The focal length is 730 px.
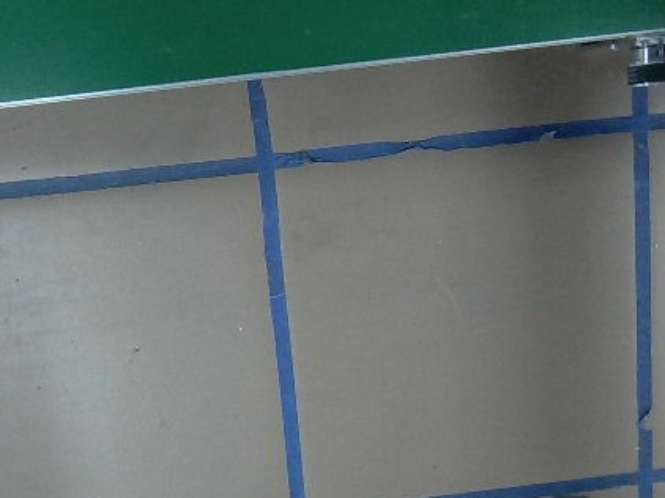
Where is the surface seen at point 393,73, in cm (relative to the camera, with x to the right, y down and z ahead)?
(3.7, -10.7, 45.2)

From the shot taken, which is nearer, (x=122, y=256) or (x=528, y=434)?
(x=122, y=256)

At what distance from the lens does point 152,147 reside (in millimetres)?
439

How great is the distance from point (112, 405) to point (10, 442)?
7.0 cm

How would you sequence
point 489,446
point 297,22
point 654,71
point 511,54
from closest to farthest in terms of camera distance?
point 297,22, point 654,71, point 511,54, point 489,446

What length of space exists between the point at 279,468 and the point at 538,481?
17.6 centimetres

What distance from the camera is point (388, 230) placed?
467mm

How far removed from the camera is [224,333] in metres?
0.464

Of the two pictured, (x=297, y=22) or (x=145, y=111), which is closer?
(x=297, y=22)

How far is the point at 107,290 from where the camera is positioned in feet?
1.475

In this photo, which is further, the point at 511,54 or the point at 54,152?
the point at 511,54

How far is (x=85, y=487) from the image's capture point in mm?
468

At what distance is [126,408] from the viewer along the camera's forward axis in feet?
1.520

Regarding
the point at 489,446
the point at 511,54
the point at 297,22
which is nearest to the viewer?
the point at 297,22

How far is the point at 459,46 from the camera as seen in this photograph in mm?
381

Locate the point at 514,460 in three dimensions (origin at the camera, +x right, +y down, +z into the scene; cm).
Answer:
(12.2, 14.3, 50.5)

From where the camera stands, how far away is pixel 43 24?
353mm

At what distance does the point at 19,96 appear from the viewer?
1.168ft

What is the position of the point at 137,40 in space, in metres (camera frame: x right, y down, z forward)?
(-0.097, -0.104, 0.360)

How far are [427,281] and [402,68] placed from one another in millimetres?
134

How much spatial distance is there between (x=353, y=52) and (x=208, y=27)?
0.243ft

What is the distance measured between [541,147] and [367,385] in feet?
0.612

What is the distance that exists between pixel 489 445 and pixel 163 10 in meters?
0.343
